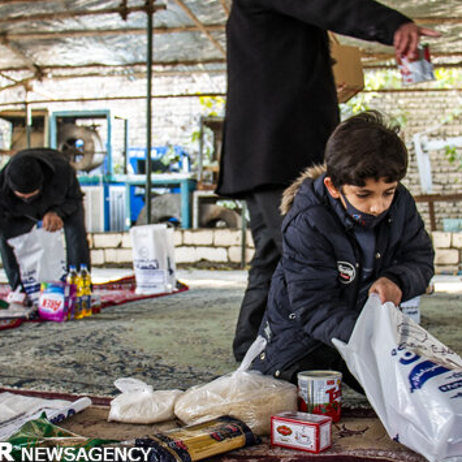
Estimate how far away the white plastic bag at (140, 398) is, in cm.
182.4
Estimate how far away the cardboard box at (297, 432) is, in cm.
158.6
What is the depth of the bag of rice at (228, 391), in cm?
178.2
